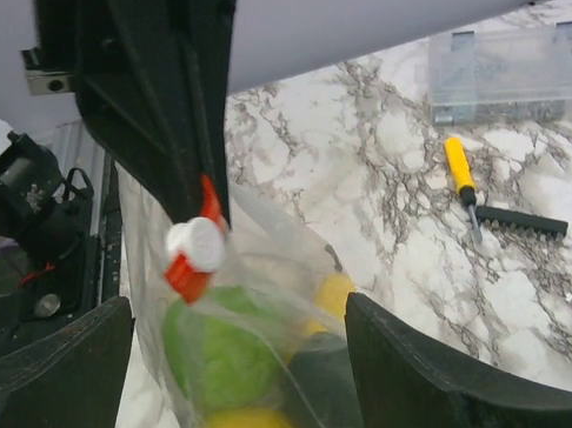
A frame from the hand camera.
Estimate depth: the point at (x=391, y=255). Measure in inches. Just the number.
17.8
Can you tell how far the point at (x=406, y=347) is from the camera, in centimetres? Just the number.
9.6
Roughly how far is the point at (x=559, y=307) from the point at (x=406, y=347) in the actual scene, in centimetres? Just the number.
35.4
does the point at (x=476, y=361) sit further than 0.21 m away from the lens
No
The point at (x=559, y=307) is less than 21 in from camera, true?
Yes
